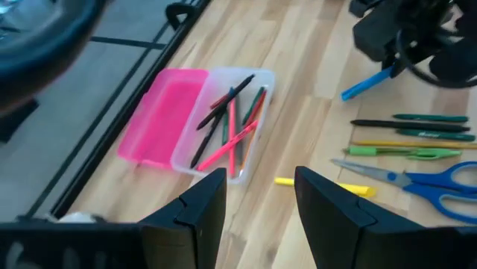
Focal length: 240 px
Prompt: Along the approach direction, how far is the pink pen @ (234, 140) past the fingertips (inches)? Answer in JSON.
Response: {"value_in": 11.2}

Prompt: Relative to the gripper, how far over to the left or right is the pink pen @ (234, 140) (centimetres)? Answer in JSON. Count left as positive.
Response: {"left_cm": 2.1}

